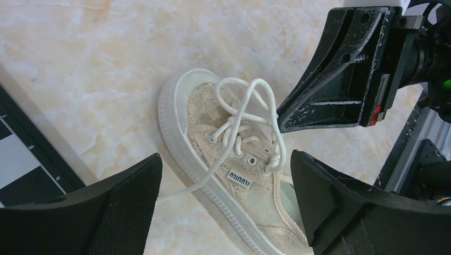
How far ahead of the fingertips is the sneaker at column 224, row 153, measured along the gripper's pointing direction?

About 3.8 centimeters.

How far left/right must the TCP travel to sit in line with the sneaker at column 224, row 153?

0.4 centimeters left, roughly.

